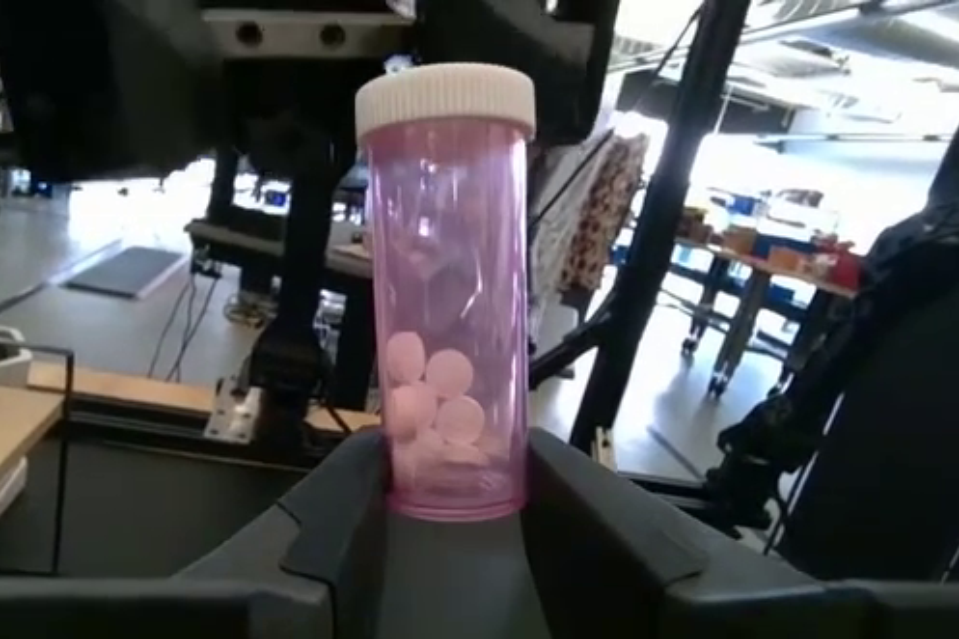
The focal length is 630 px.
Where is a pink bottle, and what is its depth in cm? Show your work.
Position in the image: (444, 114)
Edges: (444, 64), (444, 520)
Size in the image = 520 - 64 = 456 px
Physical size ~ 6.7 cm
Distance = focal length * physical size / size in the image = 630 * 6.7 / 456 = 9.3 cm
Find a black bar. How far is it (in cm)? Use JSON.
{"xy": [666, 211], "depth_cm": 65.8}
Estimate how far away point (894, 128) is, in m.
4.356
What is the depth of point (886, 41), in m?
4.275
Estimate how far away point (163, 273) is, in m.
4.215
